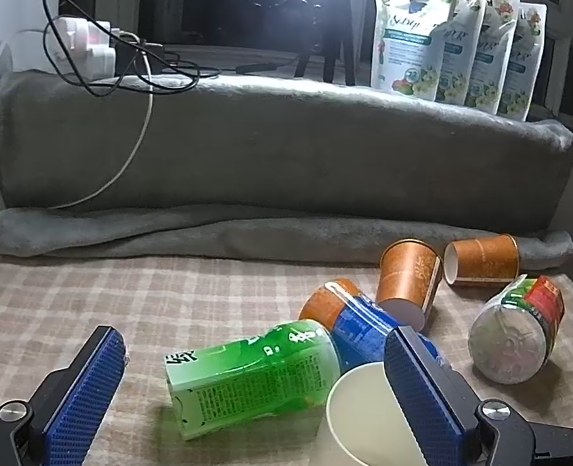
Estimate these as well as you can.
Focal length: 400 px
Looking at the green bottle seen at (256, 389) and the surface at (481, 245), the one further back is the surface at (481, 245).
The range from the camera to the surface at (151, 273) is 0.410 meters.
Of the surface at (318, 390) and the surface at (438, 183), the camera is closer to the surface at (318, 390).
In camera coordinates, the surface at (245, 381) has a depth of 0.241 meters.
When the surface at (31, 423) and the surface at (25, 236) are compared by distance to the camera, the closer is the surface at (31, 423).
